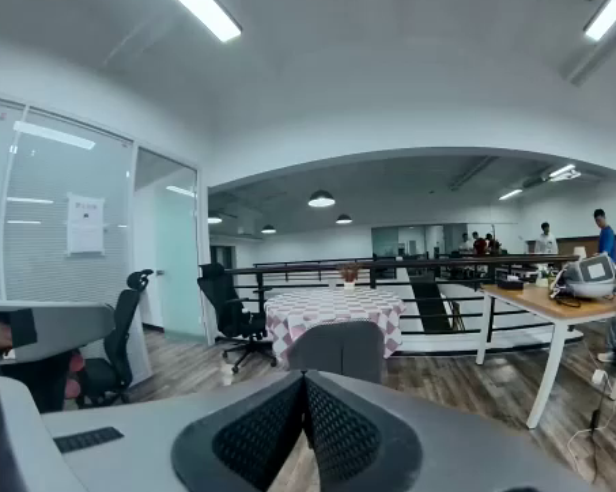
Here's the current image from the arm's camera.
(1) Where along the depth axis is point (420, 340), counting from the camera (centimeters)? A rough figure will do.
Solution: about 191 cm
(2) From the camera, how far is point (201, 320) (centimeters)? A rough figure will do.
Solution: about 235 cm
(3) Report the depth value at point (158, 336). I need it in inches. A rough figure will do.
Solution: about 101 in
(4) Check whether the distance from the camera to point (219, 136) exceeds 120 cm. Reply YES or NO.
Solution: YES
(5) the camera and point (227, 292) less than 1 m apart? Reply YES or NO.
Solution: NO
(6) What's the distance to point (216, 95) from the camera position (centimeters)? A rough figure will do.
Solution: about 261 cm
